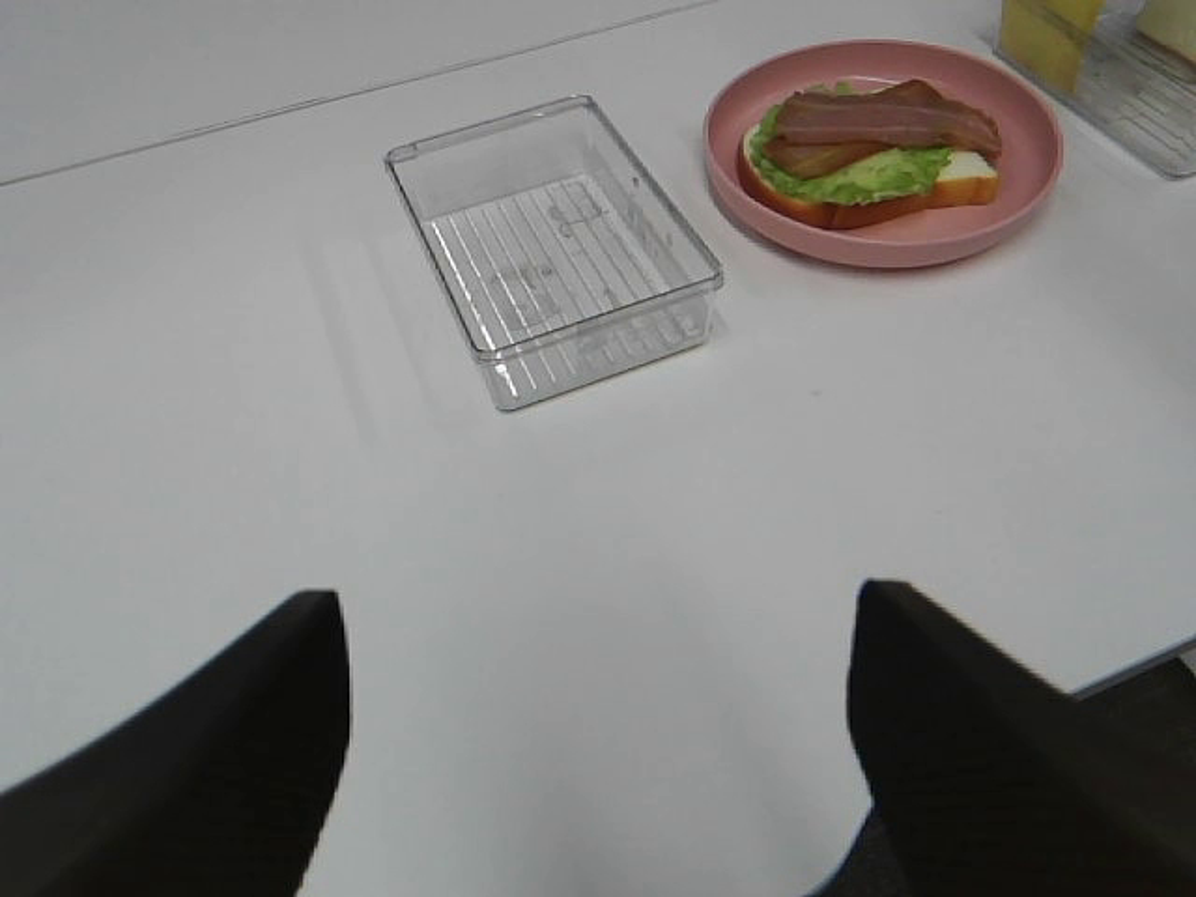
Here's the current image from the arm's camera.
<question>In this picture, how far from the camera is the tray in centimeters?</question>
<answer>About 55.2 cm from the camera.</answer>
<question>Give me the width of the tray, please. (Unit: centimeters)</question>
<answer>Something like 13.6 cm.</answer>
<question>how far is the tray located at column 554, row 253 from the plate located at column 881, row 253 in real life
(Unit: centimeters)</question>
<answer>About 18.7 cm.</answer>
